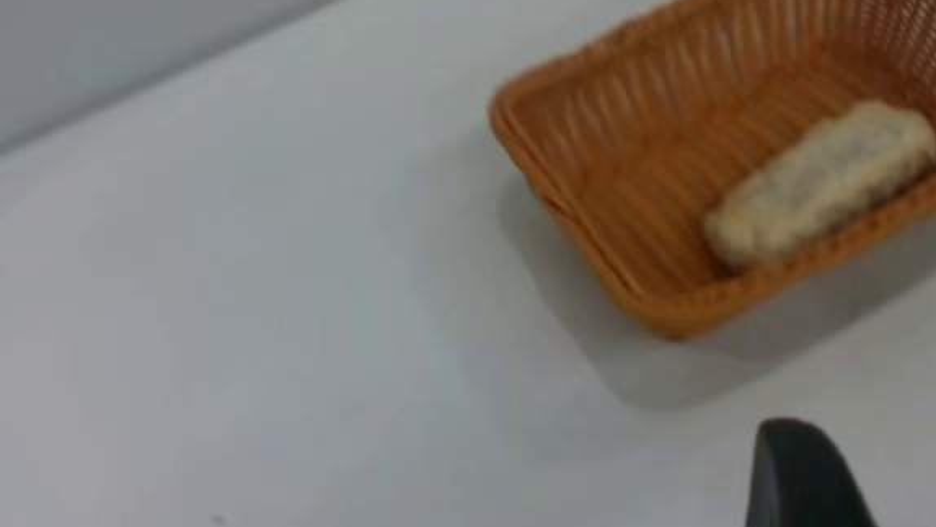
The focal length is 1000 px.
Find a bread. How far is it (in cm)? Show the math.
Location: (825, 181)
Opposite edges: (713, 251), (922, 115)
Apparent span = √((922 − 713)² + (251 − 115)²) = 249 px
Real span ≈ 14.9 cm
Depth = focal length × real span ÷ apparent span = 1000 × 14.9 ÷ 249 = 59.8 cm
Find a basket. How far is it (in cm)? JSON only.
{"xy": [573, 137], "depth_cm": 62.2}
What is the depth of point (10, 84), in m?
0.744
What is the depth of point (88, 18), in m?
0.743
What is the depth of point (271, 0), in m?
0.810
